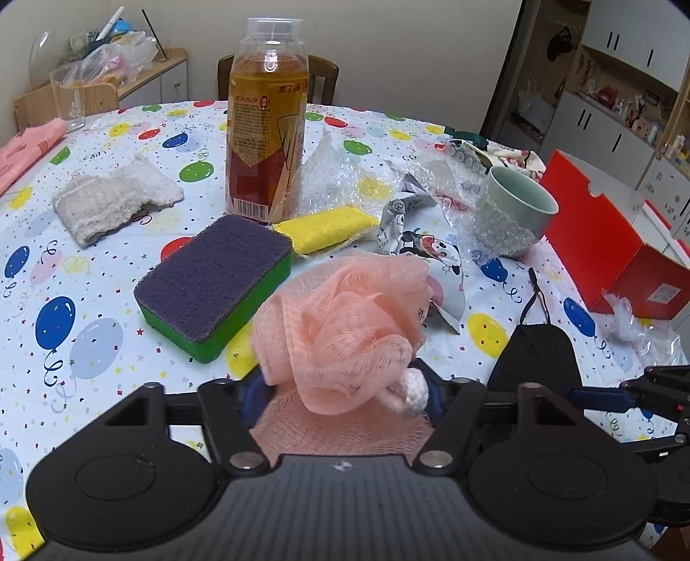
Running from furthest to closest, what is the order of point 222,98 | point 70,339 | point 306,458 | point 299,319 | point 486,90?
point 486,90 → point 222,98 → point 70,339 → point 299,319 → point 306,458

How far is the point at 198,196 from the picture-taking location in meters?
0.299

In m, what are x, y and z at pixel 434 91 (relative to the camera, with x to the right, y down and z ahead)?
(0.371, -0.787, 1.087)

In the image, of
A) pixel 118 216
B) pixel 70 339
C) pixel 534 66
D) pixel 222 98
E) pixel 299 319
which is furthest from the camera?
pixel 534 66

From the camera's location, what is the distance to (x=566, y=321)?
0.868ft

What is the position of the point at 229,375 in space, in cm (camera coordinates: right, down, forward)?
(-6.8, 5.3, 18.2)

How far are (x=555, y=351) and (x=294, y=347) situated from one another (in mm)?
238

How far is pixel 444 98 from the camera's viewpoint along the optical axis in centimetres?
111.2

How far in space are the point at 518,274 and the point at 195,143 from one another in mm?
430

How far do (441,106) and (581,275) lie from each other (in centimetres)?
112.6

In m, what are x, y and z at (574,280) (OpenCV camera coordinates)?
(0.274, -0.008, 0.309)

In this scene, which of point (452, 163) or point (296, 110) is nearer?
point (296, 110)

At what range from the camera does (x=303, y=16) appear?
81.6cm

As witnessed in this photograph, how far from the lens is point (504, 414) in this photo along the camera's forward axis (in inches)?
3.15

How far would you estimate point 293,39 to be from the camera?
18.4cm

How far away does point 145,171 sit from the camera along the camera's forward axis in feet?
1.007

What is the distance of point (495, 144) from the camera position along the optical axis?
1.928ft

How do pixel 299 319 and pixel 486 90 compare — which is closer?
pixel 299 319

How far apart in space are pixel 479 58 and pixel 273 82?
1257 mm

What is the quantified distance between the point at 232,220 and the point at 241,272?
5.7 cm

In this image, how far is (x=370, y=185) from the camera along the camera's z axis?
35.7cm

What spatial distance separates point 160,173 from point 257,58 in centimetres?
20.0

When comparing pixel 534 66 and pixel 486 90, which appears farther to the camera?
pixel 534 66
